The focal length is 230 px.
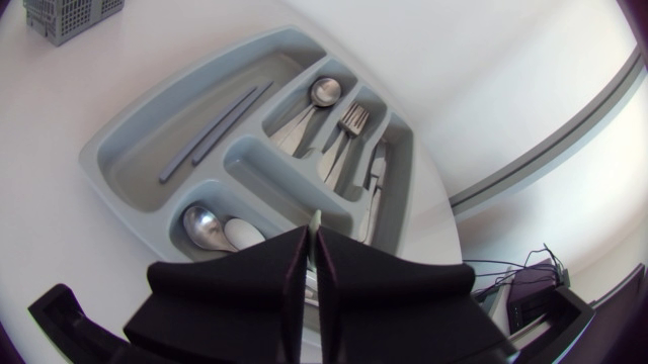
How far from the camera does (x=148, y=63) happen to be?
20.2cm

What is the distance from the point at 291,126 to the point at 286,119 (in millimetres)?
14

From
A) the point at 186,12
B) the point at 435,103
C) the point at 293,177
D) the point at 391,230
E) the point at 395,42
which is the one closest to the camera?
the point at 293,177

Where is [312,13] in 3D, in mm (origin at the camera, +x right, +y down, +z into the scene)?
(-7, -448, 547)

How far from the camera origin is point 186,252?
5.65 inches

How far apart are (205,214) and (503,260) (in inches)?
45.71

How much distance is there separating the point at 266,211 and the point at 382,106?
0.906 ft

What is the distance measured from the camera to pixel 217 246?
158mm

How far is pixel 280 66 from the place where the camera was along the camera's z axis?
0.340 m

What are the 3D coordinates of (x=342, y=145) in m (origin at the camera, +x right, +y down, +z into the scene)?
(0.038, -0.035, 0.311)

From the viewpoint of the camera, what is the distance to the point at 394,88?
1.970 ft

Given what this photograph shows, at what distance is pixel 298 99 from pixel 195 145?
0.165 m

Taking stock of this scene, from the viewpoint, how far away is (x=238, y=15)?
0.364 meters

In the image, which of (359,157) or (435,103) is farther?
(435,103)

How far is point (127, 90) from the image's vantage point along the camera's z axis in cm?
17.3

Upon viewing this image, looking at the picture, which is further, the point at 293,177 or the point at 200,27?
the point at 200,27

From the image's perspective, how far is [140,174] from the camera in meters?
0.153

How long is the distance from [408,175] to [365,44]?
43.6 cm

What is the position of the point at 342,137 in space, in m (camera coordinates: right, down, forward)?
(0.039, -0.047, 0.317)

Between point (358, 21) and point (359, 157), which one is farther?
point (358, 21)

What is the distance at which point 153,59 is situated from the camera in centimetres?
20.8

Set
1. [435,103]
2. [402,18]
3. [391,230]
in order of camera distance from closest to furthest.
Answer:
1. [391,230]
2. [402,18]
3. [435,103]

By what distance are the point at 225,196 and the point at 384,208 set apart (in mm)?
203
